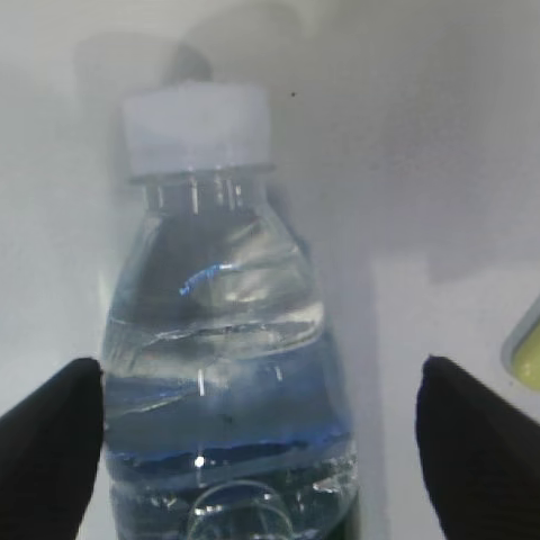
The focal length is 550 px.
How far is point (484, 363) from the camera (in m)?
0.170
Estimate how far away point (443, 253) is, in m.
0.162
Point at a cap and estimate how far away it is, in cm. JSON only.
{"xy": [190, 126], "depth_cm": 11.1}
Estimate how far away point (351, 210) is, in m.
0.158
